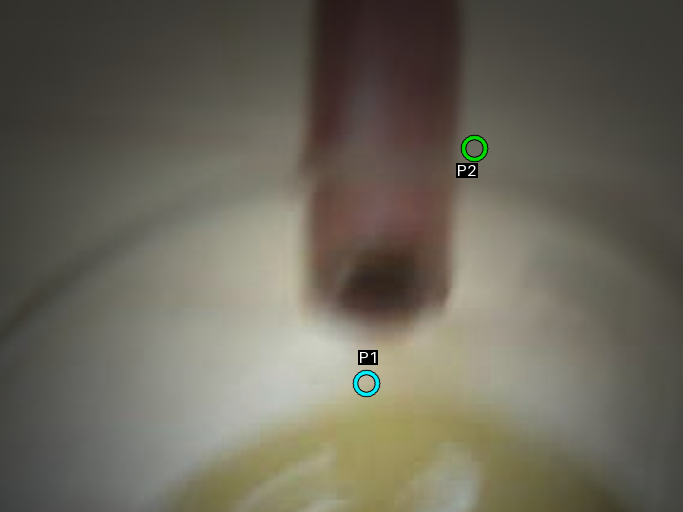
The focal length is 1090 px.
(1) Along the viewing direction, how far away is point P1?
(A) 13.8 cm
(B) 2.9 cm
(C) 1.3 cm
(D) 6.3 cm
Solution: A
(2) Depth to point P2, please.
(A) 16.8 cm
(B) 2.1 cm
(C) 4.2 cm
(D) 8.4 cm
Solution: A
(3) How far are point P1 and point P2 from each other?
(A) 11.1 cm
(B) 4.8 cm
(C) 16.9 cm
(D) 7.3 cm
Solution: B
